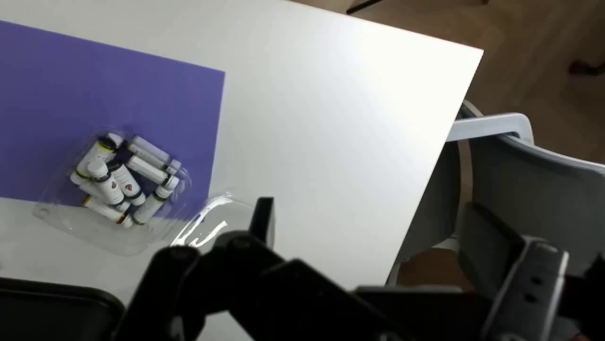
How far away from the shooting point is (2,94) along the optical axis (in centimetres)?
46.1

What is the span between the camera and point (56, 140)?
499 millimetres

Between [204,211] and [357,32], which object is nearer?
[357,32]

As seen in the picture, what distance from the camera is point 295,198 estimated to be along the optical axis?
23.97 inches

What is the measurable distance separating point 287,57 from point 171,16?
0.522 feet

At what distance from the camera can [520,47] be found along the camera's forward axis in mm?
1556

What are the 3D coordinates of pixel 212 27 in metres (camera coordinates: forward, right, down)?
(0.465, -0.124, -0.193)

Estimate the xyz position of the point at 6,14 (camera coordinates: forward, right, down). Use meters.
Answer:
(0.421, -0.362, -0.191)

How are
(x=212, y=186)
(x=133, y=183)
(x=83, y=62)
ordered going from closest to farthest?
(x=83, y=62) < (x=133, y=183) < (x=212, y=186)

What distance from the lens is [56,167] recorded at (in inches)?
20.34

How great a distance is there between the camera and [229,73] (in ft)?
1.623

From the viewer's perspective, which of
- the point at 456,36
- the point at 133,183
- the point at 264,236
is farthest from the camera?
the point at 456,36

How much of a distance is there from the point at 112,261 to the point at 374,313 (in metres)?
0.652

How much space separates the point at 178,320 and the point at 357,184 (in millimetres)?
549

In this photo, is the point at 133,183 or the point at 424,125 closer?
the point at 133,183

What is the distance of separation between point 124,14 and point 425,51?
1.385ft

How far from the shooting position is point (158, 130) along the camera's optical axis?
1.689 feet

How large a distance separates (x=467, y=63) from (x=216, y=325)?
65.6cm

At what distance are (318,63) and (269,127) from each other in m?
0.122

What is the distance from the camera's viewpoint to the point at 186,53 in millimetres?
474

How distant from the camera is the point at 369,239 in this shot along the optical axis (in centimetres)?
68.0

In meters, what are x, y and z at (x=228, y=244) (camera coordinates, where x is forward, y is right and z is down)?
(0.115, -0.025, 0.024)

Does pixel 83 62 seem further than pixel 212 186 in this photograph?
No
